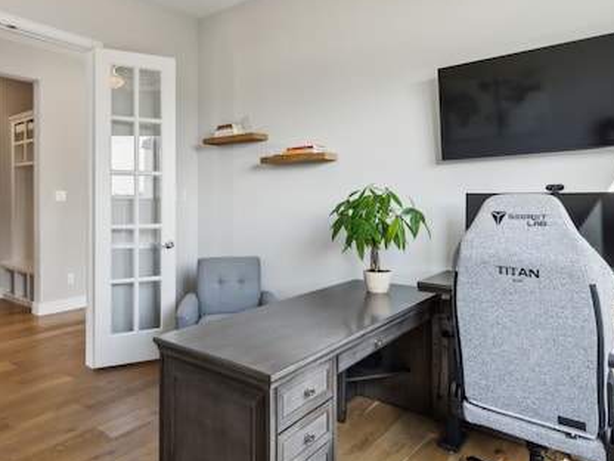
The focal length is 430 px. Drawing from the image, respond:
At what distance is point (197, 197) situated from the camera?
3.86m

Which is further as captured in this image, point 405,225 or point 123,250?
point 123,250

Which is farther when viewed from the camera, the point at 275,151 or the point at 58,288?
the point at 58,288

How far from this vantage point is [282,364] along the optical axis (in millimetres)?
1396

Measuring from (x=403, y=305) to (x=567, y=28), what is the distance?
163cm

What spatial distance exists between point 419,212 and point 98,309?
2.34 metres

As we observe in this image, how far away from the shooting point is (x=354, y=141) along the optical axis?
293 cm

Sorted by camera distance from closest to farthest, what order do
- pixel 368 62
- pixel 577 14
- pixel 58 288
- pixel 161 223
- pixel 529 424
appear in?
1. pixel 529 424
2. pixel 577 14
3. pixel 368 62
4. pixel 161 223
5. pixel 58 288

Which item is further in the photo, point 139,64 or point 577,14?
point 139,64

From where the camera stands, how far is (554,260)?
4.65 ft

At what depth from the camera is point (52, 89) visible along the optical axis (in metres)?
4.49

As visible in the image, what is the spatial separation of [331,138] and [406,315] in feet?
4.65

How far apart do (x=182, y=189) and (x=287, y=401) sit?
271 centimetres

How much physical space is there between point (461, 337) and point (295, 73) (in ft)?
7.59

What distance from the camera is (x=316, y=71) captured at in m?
3.11

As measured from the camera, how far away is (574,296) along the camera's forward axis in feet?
4.60

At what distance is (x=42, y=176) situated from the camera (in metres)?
4.44

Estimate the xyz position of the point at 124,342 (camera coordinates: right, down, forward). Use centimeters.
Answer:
(-138, 83, 324)

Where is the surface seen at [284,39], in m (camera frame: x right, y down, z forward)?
(-0.18, -1.49, 3.27)

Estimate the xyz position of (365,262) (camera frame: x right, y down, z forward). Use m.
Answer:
(0.38, 0.20, 2.94)

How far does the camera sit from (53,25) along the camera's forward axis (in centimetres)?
277

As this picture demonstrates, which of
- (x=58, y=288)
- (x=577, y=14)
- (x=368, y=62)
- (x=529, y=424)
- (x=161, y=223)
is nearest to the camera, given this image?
(x=529, y=424)

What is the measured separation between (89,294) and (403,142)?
247cm
